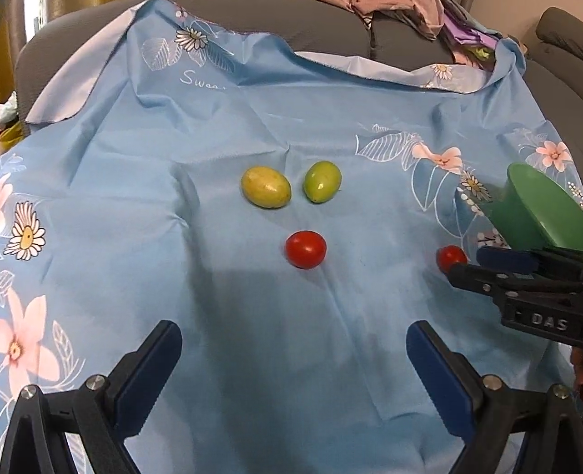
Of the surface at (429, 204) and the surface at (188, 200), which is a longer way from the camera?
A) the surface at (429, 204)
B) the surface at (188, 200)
A
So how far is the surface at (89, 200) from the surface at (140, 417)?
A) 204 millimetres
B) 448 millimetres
A
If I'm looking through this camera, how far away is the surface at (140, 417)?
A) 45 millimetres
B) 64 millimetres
B
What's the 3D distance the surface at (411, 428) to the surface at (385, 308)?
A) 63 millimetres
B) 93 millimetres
B
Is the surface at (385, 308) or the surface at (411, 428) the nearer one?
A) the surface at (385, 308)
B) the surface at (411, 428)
B
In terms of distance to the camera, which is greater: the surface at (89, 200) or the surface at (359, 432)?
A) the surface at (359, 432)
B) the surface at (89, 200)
B
